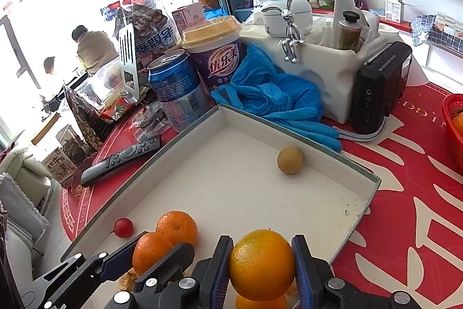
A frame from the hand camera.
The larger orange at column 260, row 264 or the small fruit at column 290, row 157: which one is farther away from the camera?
small fruit
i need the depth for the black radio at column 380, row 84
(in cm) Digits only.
18
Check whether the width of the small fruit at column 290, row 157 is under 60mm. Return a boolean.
true
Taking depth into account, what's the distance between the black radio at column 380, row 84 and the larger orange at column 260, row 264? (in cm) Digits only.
20
